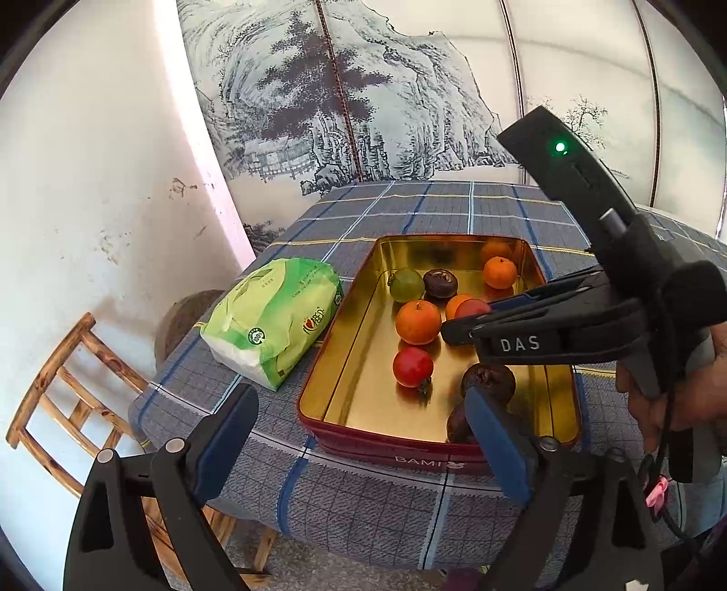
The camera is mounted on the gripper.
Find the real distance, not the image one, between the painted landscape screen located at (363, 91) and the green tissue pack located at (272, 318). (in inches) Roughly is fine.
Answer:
Roughly 28 inches in a straight line.
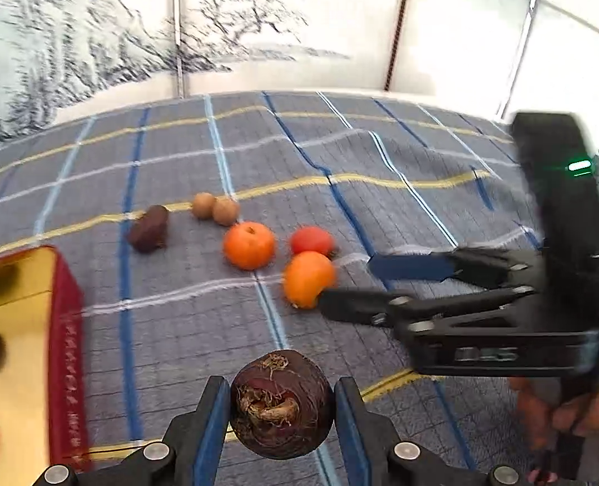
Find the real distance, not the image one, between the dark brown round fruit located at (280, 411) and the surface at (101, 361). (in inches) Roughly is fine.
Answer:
Roughly 6 inches in a straight line.
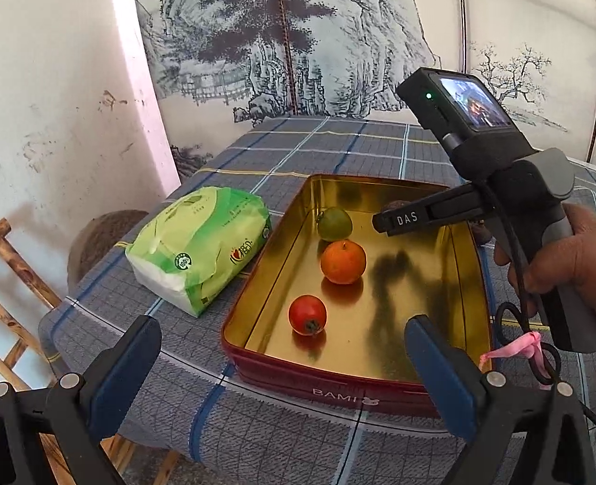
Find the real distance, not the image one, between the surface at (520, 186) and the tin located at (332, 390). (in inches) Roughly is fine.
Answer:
Roughly 6 inches in a straight line.
